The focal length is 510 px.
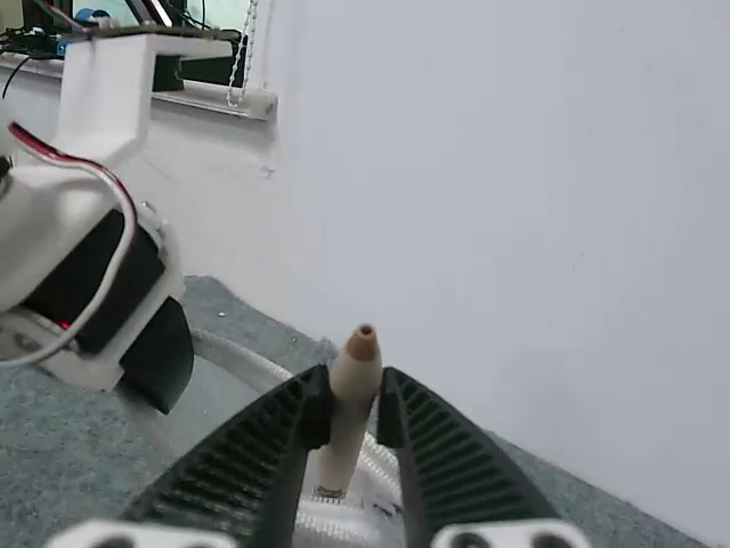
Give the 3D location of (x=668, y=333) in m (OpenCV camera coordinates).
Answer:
(0.221, 0.045, 0.390)

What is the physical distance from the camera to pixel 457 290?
1.603 feet

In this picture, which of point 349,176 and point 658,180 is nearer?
point 658,180

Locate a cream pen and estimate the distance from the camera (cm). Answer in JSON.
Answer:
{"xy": [350, 383], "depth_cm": 12.2}

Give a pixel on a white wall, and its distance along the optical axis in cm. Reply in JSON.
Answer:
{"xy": [513, 206], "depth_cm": 45.0}

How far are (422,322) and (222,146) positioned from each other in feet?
1.15

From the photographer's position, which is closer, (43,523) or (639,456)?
(43,523)

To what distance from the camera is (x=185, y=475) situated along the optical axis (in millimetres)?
85

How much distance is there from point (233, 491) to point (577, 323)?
39.3cm

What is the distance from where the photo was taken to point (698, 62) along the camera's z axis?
0.37m

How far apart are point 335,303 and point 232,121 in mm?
267

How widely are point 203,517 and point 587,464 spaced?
428 mm

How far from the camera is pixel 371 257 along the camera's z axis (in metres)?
0.54

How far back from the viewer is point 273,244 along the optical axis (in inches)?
24.56

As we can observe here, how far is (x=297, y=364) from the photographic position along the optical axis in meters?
0.54

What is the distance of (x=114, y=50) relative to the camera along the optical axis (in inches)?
5.53

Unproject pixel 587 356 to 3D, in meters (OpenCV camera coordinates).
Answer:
(0.174, 0.068, 0.425)

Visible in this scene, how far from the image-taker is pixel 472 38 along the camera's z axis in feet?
1.51

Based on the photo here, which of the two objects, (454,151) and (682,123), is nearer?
(682,123)
